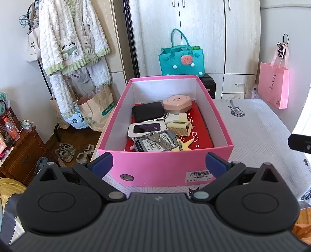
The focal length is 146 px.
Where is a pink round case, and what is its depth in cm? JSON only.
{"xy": [177, 105], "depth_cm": 38.3}
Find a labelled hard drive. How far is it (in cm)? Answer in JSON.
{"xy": [152, 145], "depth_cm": 31.8}
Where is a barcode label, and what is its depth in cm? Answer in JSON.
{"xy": [198, 174], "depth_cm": 22.8}
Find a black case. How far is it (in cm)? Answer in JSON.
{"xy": [148, 112], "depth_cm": 41.6}
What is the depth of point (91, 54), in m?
0.95
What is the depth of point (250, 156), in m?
0.29
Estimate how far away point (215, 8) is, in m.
0.78
